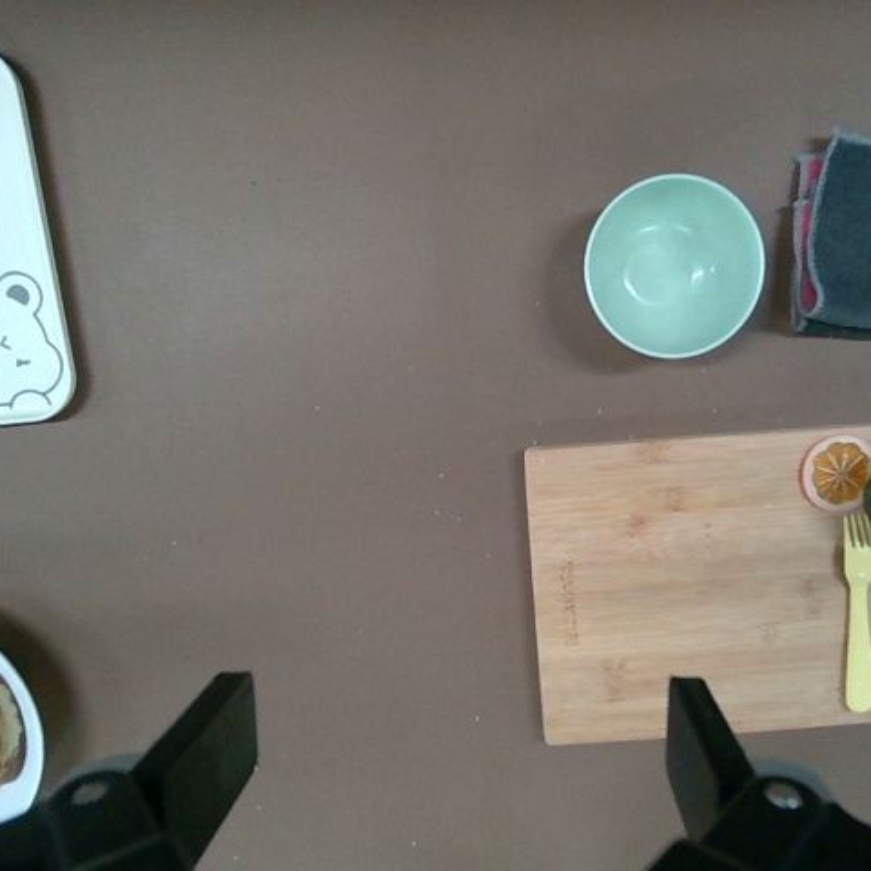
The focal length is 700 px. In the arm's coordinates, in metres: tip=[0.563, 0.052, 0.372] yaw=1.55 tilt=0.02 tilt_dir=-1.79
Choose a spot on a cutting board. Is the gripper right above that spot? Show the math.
Cutting board: at (685, 561)
Going straight down, the gripper lands at: (504, 461)
Error right in the picture ≈ 0.136 m
Error up in the picture ≈ -0.077 m
Picture right, in the arm's axes = (cos(yaw), sin(yaw)) = (cos(1.55), sin(1.55)) = (0.021, 1.000)
Picture up, in the arm's axes = (-sin(yaw), cos(yaw)) = (-1.000, 0.021)
Move = error right * picture right + error up * picture up = 0.136 * (0.021, 1.000) + (-0.077) * (-1.000, 0.021) = (0.080, 0.134) m
Goal = tip + move = (0.563, 0.052) + (0.080, 0.134) = (0.643, 0.186) m
Length of the move = sqrt(0.080^2 + 0.134^2) = 0.156 m
Lined up (within 0.02 m)? 0.156 >= 0.02, so no
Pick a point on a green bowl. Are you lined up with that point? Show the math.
Green bowl: at (674, 267)
Going straight down, the gripper lands at: (504, 461)
Error right in the picture ≈ 0.125 m
Error up in the picture ≈ 0.141 m
Picture right, in the arm's axes = (cos(yaw), sin(yaw)) = (cos(1.55), sin(1.55)) = (0.021, 1.000)
Picture up, in the arm's axes = (-sin(yaw), cos(yaw)) = (-1.000, 0.021)
Move = error right * picture right + error up * picture up = 0.125 * (0.021, 1.000) + 0.141 * (-1.000, 0.021) = (-0.138, 0.128) m
Goal = tip + move = (0.563, 0.052) + (-0.138, 0.128) = (0.425, 0.180) m
Length of the move = sqrt((-0.138)^2 + 0.128^2) = 0.188 m
Lined up (within 0.02 m)? 0.188 >= 0.02, so no
